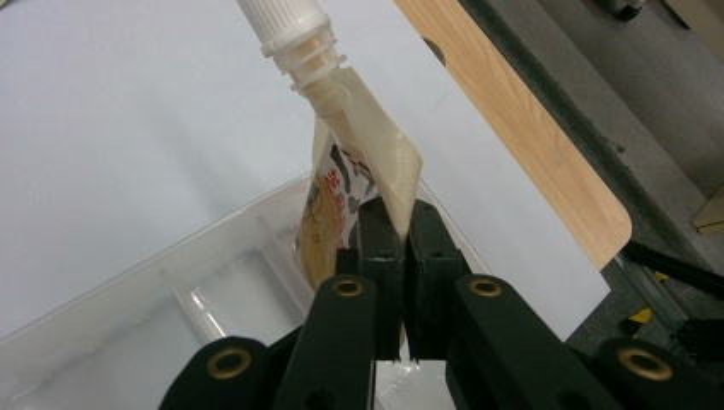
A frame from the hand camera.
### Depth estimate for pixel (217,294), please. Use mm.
roughly 220 millimeters

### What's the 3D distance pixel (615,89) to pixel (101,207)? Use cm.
roughly 155.9 centimeters

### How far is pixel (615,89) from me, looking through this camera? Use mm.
roughly 1297 millimeters

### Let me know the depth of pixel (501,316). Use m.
roughly 0.062 meters

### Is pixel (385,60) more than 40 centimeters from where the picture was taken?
no

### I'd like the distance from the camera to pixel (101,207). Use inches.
roughly 8.7 inches

